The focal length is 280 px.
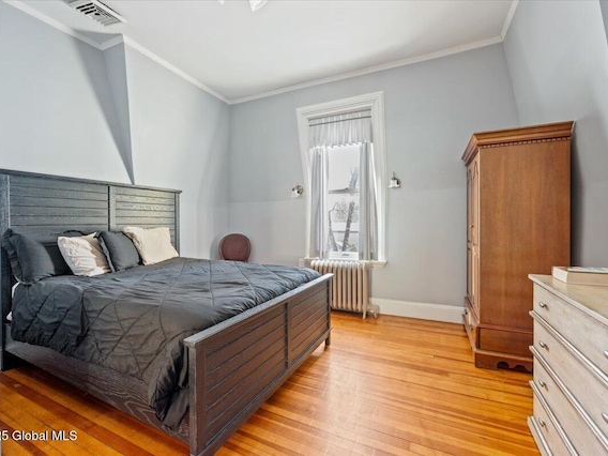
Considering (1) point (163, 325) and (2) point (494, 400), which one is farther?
(2) point (494, 400)

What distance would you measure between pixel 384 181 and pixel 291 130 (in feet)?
5.15

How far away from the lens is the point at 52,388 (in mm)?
2049

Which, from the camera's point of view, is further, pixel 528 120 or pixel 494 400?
pixel 528 120

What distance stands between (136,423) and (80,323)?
679mm

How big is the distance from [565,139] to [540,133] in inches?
6.7

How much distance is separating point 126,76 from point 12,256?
2.01m

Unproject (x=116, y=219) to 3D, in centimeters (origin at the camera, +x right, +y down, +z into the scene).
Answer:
(-204, -9, 313)

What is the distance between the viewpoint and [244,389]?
5.15ft

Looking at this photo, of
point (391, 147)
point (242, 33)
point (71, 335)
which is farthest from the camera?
point (391, 147)

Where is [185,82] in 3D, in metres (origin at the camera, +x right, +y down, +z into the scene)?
(-1.55, -1.91, 3.76)

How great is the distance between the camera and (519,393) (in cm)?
192

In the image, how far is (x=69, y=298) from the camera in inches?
74.1

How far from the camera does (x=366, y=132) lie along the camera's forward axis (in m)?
3.67

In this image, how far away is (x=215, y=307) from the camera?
1.52 m

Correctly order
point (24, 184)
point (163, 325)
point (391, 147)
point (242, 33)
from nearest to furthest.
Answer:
point (163, 325)
point (24, 184)
point (242, 33)
point (391, 147)

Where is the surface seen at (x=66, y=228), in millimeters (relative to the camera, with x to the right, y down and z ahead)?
(-2212, 5, 2704)

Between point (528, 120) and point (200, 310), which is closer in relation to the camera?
point (200, 310)

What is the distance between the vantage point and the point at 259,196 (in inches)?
176

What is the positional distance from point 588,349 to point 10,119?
395cm

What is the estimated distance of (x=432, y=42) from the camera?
302 centimetres

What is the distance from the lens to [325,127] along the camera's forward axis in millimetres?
3923

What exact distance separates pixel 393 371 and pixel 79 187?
10.9 ft
